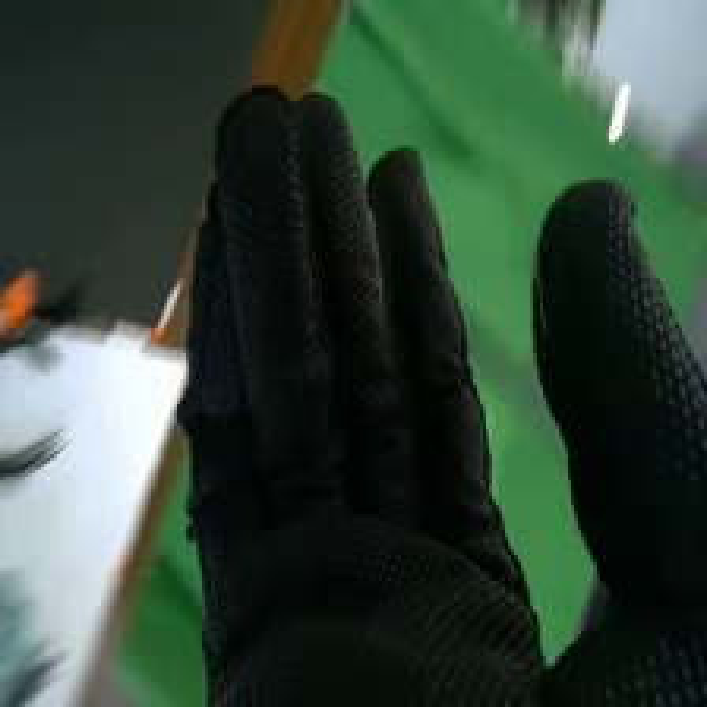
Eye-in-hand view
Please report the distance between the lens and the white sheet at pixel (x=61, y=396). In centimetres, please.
Approximately 26.6 centimetres.
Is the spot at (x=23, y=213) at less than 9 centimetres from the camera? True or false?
False.
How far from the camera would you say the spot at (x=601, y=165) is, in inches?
Around 55.1 inches.
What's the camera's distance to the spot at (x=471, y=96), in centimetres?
Roughly 134.3 centimetres from the viewpoint.
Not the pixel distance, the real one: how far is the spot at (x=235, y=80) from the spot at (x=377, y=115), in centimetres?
The distance is about 111.2 centimetres.
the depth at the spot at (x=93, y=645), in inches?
17.0 inches, roughly.
